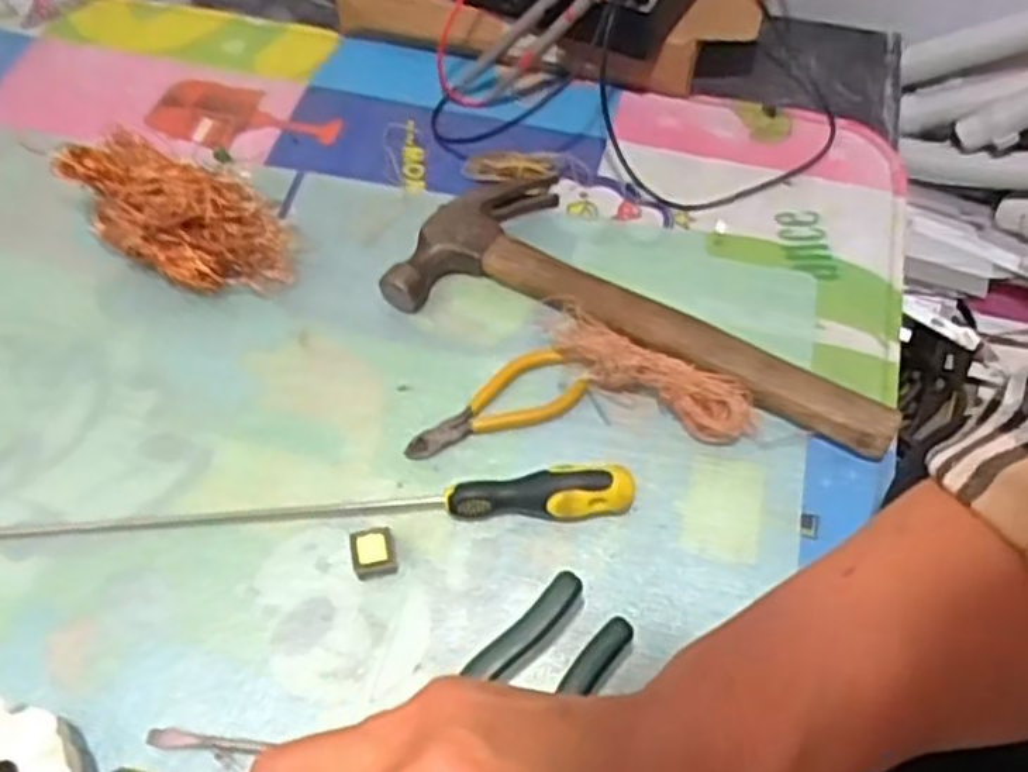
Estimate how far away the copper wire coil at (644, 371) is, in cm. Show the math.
Edges: (553, 335), (756, 425)
Physical span across the line of sight ~ 12.5 cm
Apparent span = sqrt((756 - 553)**2 + (425 - 335)**2) = 222 px
Focal length ~ 960 px
Depth = focal length * physical span / apparent span = 960 * 12.5 / 222 = 54.1 cm
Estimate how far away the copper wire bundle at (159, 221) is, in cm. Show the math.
Edges: (52, 163), (295, 262)
Physical span across the line of sight ~ 16.0 cm
Apparent span = sqrt((295 - 52)**2 + (262 - 163)**2) = 262 px
Depth = focal length * physical span / apparent span = 960 * 16.0 / 262 = 58.6 cm
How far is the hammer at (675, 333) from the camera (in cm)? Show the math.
Edges: (393, 264), (898, 422)
Physical span across the line of sight ~ 31.7 cm
Apparent span = sqrt((898 - 393)**2 + (422 - 264)**2) = 529 px
Depth = focal length * physical span / apparent span = 960 * 31.7 / 529 = 57.5 cm
